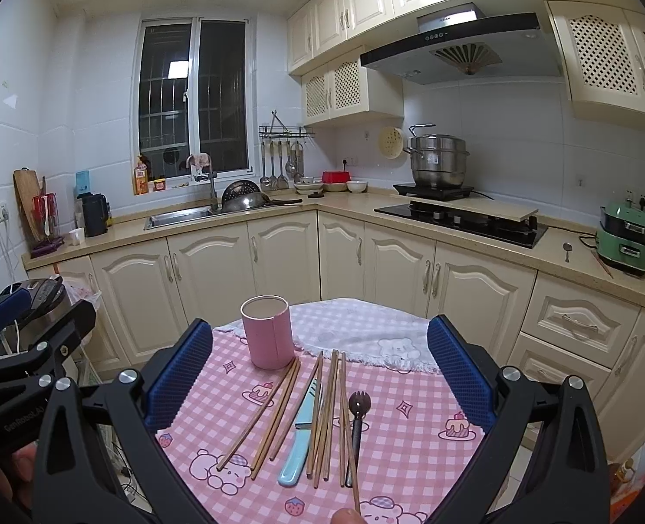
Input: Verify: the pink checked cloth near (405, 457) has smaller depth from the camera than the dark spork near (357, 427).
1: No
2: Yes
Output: 2: Yes
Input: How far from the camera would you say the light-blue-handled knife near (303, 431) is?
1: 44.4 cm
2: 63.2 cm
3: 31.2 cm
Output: 3: 31.2 cm
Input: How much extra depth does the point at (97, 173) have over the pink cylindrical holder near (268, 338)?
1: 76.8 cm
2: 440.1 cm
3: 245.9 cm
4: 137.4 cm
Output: 1: 76.8 cm
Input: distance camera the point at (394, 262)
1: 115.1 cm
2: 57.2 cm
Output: 1: 115.1 cm
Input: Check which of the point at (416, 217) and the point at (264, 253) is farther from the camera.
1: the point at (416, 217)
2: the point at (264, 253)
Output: 2: the point at (264, 253)
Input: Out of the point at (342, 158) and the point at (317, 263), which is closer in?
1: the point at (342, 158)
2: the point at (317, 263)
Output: 2: the point at (317, 263)
